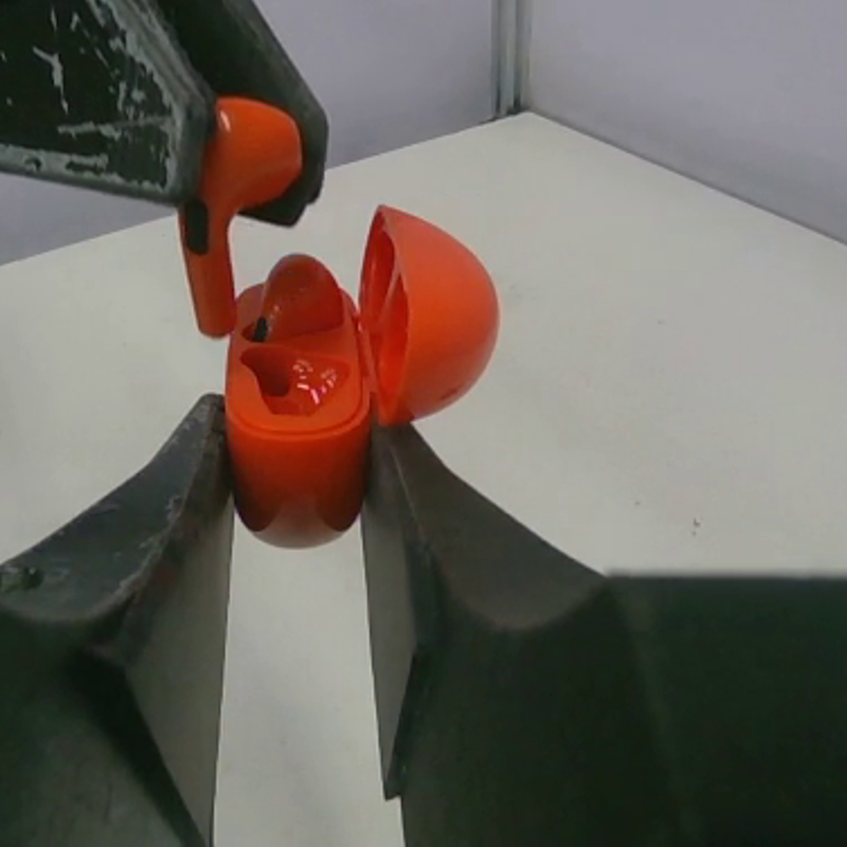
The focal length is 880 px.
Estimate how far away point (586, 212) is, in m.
0.701
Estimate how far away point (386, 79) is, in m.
0.892
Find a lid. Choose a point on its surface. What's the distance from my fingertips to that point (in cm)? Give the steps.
Where the fingertips would meet: pixel (301, 416), depth ≈ 14.9 cm
Lid: pixel (429, 296), depth ≈ 11.7 cm
Forward = object depth - fingertip depth = 11.7 - 14.9 = -3.2 cm
Right of the fingertips ≈ 1.7 cm
Down from the fingertips ≈ -2.0 cm
Distance = √(forward² + right² + down²) = √((-3.2)² + 1.7² + (-2.0)²) = 4.1 cm
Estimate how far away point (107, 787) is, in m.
0.060
